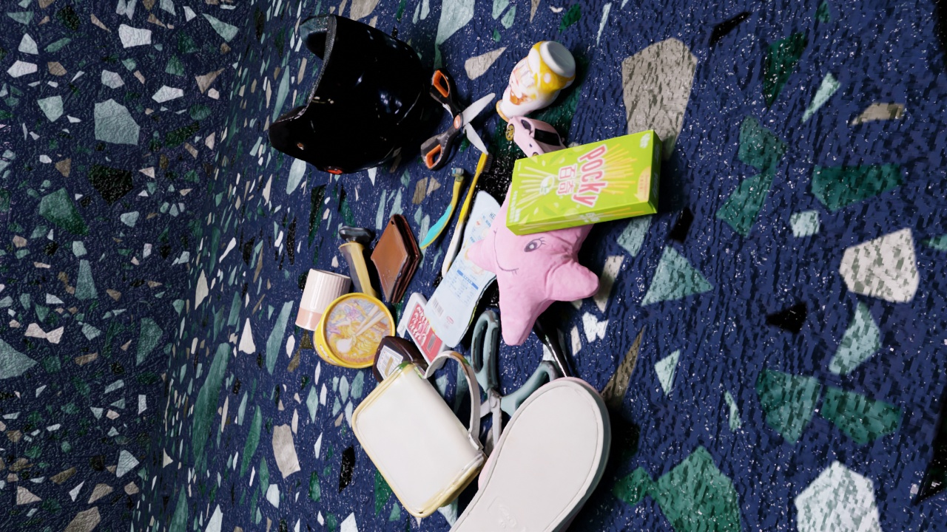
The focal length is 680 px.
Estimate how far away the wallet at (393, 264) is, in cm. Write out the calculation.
Edges: (401, 214), (390, 303)
True span ≈ 14.6 cm
Apparent span = √((401 - 390)² + (303 - 214)²) = 90 px
Depth = focal length · true span / apparent span = 680 · 14.6 / 90 = 110.3 cm
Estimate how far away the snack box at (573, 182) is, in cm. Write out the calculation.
Edges: (508, 195), (660, 170)
True span ≈ 15.5 cm
Apparent span = √((660 - 508)² + (195 - 170)²) = 154 px
Depth = focal length · true span / apparent span = 680 · 15.5 / 154 = 68.4 cm
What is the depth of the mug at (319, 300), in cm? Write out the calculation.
Edges: (327, 271), (312, 331)
True span ≈ 11.7 cm
Apparent span = √((327 - 312)² + (331 - 271)²) = 62 px
Depth = focal length · true span / apparent span = 680 · 11.7 / 62 = 128.3 cm
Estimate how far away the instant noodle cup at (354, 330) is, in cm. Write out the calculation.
Edges: (314, 330), (395, 330)
True span ≈ 13.2 cm
Apparent span = 395 - 314 = 81 px
Depth = focal length · true span / apparent span = 680 · 13.2 / 81 = 110.8 cm
